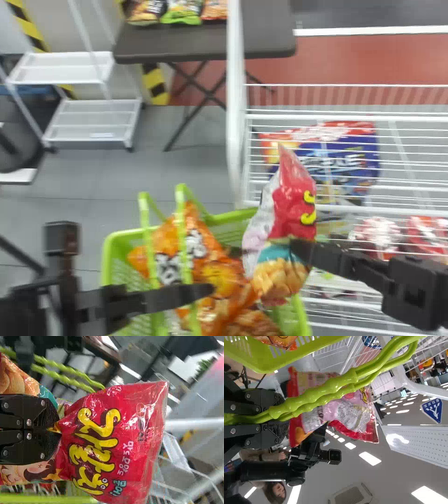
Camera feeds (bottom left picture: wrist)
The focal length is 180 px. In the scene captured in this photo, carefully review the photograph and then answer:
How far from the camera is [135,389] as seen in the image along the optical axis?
180mm

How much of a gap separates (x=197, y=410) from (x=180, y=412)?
0.596 ft

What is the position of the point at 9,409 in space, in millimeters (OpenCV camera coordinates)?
(-68, -7, 123)

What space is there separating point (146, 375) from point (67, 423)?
1.903 m

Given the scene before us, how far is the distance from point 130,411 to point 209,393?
1.968 m

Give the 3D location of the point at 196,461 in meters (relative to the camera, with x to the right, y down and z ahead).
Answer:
(0.575, 0.286, 1.194)

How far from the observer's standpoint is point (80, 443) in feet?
0.612

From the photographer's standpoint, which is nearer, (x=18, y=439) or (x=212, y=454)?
(x=18, y=439)

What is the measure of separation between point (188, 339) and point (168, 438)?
980 millimetres

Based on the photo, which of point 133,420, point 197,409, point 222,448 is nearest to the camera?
point 133,420

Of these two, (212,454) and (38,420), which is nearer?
(38,420)

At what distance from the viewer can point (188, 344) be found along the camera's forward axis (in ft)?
5.258

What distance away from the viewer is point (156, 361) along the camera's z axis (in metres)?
1.833

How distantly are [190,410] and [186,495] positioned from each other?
172.9 cm

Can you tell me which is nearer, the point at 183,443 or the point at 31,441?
the point at 31,441

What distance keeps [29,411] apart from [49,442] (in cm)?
3.7

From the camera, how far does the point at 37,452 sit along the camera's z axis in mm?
149

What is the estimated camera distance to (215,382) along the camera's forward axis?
1786 millimetres

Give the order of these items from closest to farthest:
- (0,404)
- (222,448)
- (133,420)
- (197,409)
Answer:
(0,404), (133,420), (222,448), (197,409)

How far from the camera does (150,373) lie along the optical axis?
196.9 cm

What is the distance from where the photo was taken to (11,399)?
125 mm

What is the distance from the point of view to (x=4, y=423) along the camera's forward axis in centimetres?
11.8

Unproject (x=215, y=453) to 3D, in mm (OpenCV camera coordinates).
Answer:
(878, 285, 1476)
